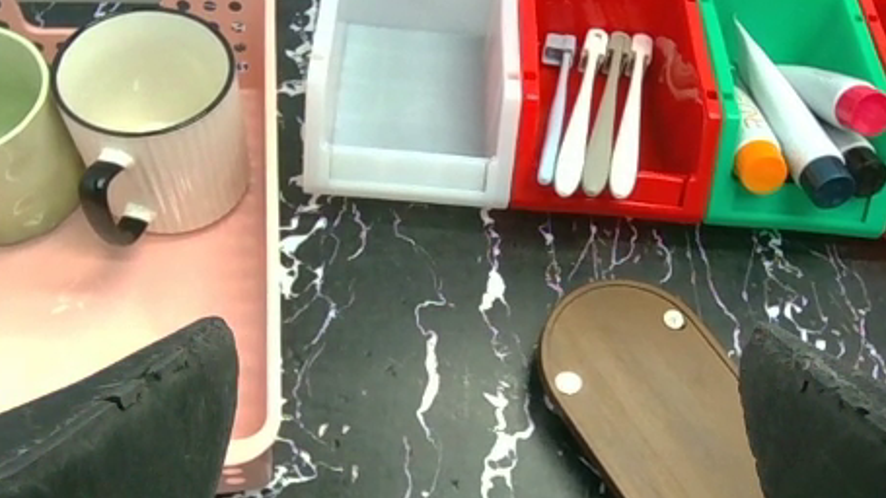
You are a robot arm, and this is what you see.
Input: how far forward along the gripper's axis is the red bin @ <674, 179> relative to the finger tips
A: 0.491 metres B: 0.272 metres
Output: B: 0.272 metres
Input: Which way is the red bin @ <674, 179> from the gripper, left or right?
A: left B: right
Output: B: right
